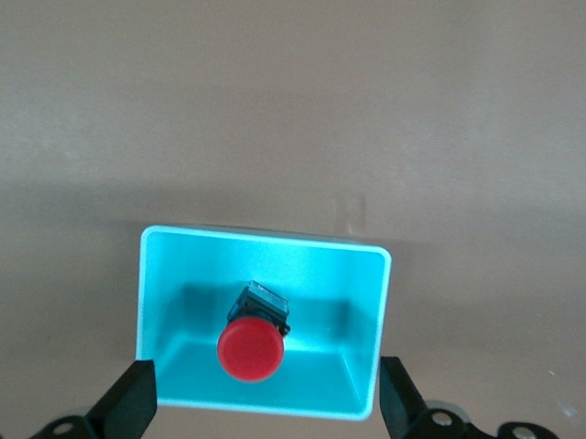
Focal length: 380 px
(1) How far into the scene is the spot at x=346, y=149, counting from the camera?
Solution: 279 millimetres
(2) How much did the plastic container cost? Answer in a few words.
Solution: Can't tell from the photo.
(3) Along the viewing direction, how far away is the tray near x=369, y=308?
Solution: 242 millimetres
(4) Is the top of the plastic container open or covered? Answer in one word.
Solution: Open
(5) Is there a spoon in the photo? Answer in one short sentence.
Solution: No, there is no spoon in view.
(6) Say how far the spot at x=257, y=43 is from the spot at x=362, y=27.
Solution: 75 millimetres
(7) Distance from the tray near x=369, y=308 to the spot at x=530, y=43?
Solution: 222 millimetres
